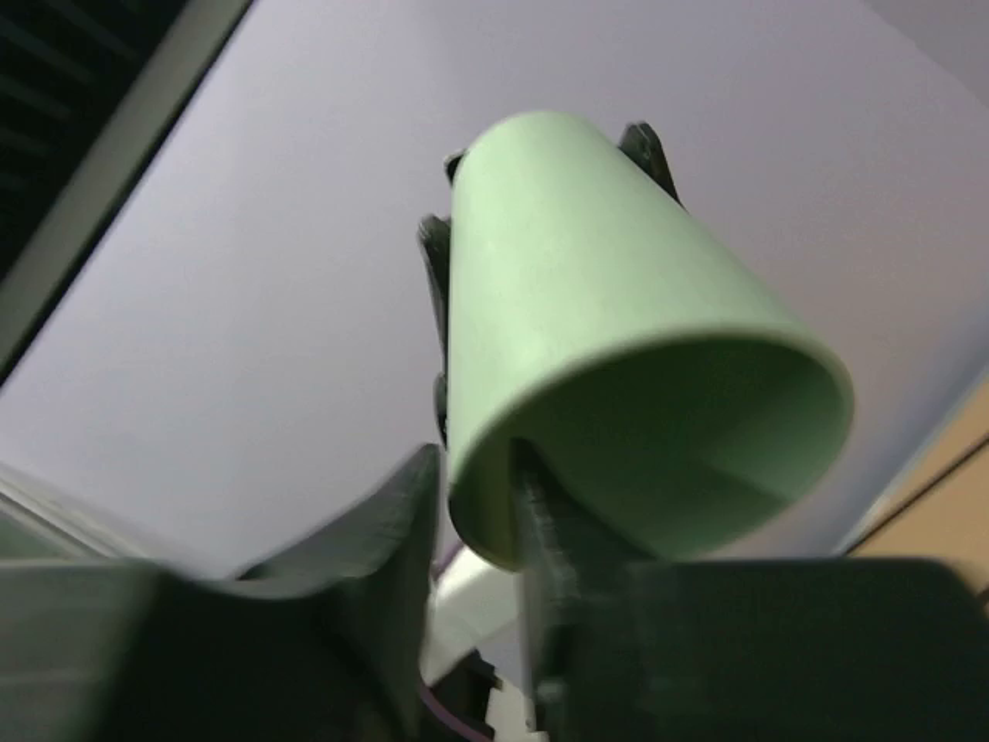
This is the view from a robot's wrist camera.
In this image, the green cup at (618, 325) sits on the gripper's right.
